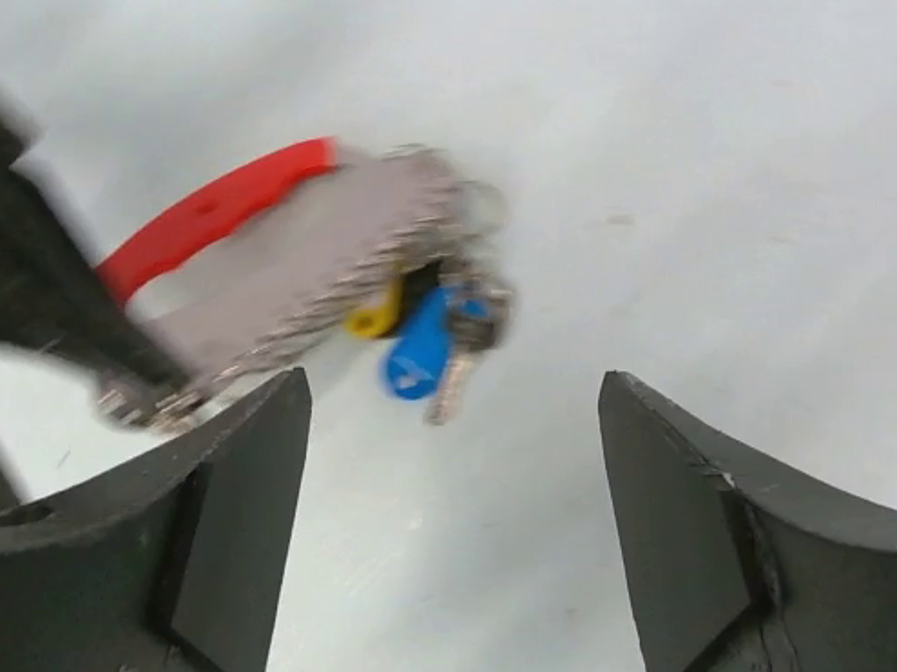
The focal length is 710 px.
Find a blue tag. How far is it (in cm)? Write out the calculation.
Position in the image: (417, 361)
Edge pixels: (400, 398), (445, 293)
Size in pixels = sqrt((445 - 400)^2 + (398 - 293)^2) = 114 px
Real size: about 4.3 cm
Depth = focal length * real size / size in pixels = 710 * 4.3 / 114 = 26.8 cm
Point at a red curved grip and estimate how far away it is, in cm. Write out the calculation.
Position in the image: (220, 207)
Edge pixels: (202, 187), (231, 231)
Size in pixels = sqrt((231 - 202)^2 + (231 - 187)^2) = 53 px
Real size: about 2.1 cm
Depth = focal length * real size / size in pixels = 710 * 2.1 / 53 = 28.1 cm
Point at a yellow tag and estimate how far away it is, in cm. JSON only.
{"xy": [368, 321], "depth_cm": 26.5}
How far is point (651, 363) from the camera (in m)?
0.260
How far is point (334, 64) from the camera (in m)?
0.314
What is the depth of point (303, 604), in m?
0.252
